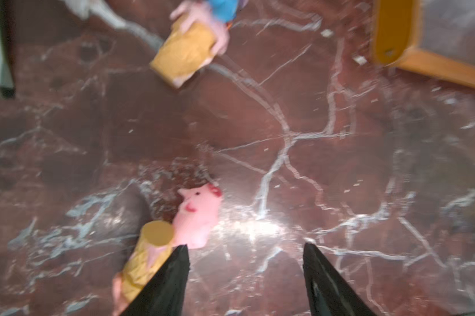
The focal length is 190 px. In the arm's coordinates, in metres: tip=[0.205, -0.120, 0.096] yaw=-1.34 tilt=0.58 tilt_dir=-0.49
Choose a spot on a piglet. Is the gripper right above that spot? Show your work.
Piglet: pixel (195, 221)
Where the gripper would land: (217, 212)
Offset right in the image ≈ -0.017 m
Offset up in the image ≈ -0.002 m
Image right, in the arm's axes = (cos(yaw), sin(yaw)) = (cos(-1.34), sin(-1.34)) = (0.229, -0.973)
Image up, in the arm's axes = (-sin(yaw), cos(yaw)) = (0.973, 0.229)
Move = offset right × image right + offset up × image up = -0.017 × (0.229, -0.973) + (-0.002) × (0.973, 0.229) = (-0.006, 0.016) m
Goal = tip + move = (0.205, -0.120) + (-0.006, 0.016) = (0.199, -0.104) m
Length of the move = √((-0.006)² + 0.016²) = 0.017 m
Lined up (within 0.02 m)? 0.017 < 0.02, so yes
